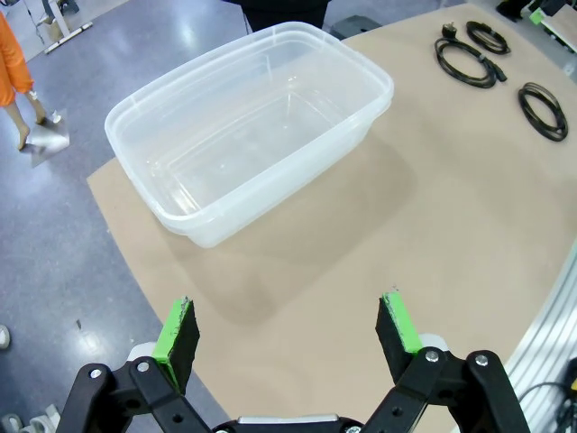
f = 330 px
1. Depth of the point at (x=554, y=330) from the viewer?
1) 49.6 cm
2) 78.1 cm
1
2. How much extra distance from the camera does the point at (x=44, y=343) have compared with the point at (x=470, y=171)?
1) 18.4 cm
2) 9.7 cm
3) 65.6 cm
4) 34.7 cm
3
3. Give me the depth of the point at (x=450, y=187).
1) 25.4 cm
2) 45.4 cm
2
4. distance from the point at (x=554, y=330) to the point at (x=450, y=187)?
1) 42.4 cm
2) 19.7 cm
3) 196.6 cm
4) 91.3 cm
1
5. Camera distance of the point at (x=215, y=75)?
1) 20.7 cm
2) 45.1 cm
2
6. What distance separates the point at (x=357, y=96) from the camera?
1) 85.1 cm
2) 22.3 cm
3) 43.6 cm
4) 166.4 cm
3
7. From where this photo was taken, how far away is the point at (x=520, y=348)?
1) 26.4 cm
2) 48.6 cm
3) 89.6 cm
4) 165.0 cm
2
